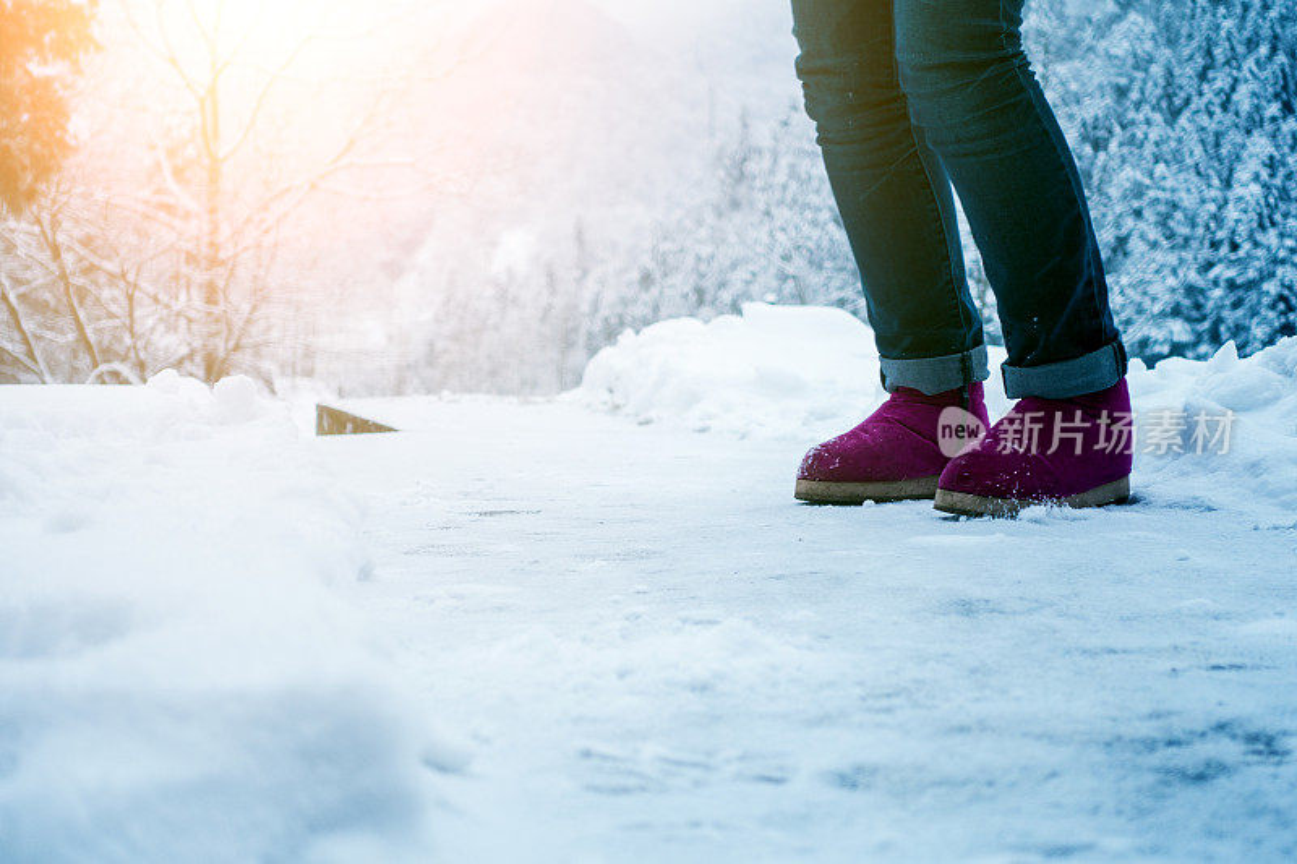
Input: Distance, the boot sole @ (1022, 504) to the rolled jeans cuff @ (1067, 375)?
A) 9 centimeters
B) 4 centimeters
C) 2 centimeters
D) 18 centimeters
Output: D) 18 centimeters
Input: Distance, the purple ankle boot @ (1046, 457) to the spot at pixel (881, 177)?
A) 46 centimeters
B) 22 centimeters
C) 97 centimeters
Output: A) 46 centimeters
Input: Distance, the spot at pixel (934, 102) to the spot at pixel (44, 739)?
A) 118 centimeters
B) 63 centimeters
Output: A) 118 centimeters
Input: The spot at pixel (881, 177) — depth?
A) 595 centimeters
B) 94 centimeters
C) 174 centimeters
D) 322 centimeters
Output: C) 174 centimeters
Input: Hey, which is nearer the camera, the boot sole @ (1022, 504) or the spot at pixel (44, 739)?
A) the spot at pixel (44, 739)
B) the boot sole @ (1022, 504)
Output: A) the spot at pixel (44, 739)
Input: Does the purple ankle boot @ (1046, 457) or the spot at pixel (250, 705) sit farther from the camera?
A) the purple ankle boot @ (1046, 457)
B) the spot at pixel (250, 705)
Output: A) the purple ankle boot @ (1046, 457)
